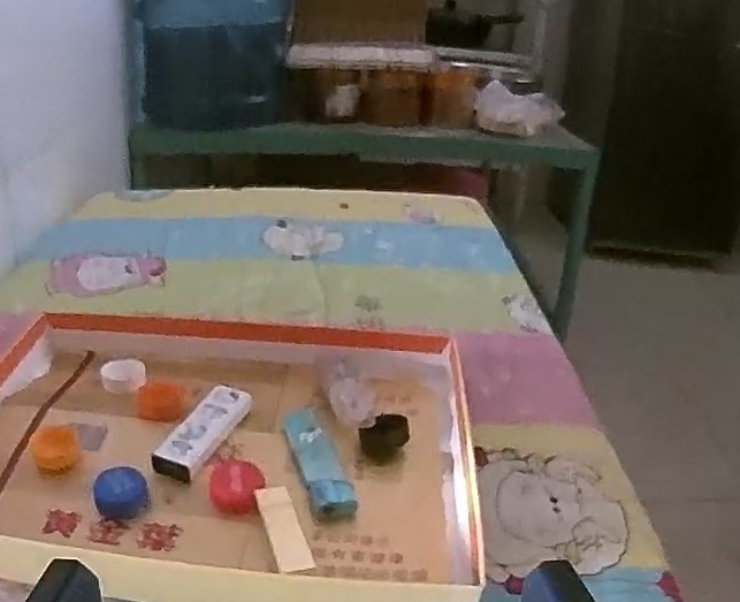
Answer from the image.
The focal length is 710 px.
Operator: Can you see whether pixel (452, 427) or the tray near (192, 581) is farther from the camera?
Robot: Pixel (452, 427) is further.
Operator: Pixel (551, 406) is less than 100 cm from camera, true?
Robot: yes
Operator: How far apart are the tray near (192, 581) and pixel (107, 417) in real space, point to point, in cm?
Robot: Just about 17 cm.
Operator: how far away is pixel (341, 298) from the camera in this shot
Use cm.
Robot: Roughly 61 cm from the viewpoint.
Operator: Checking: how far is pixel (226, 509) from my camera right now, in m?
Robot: It's 0.36 m away.
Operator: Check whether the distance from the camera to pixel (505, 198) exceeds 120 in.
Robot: no
